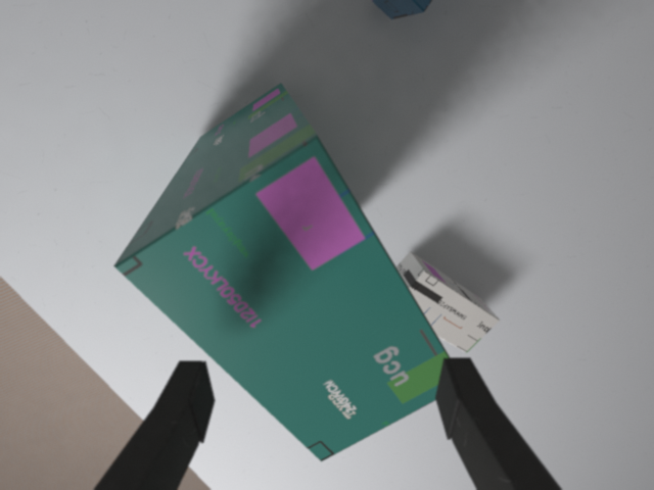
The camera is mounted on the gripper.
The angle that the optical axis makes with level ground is 62°.
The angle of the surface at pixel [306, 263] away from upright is 90°.
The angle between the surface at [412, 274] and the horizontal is 90°.
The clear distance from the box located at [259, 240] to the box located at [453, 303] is 6.8 cm.
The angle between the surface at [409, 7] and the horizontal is 90°.
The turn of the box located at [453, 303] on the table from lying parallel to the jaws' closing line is 37°.
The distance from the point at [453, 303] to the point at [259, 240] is 28.4 cm.
